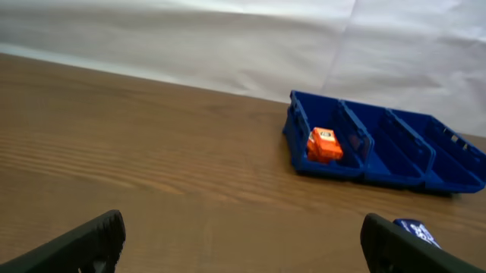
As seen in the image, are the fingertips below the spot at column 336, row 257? No.
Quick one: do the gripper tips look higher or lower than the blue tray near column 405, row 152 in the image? In the image, the gripper tips appear lower than the blue tray near column 405, row 152.
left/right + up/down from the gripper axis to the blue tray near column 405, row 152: You'd move 26.5 centimetres right and 13.4 centimetres down.
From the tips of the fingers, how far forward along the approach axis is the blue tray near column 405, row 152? The blue tray near column 405, row 152 is 30.5 centimetres ahead.
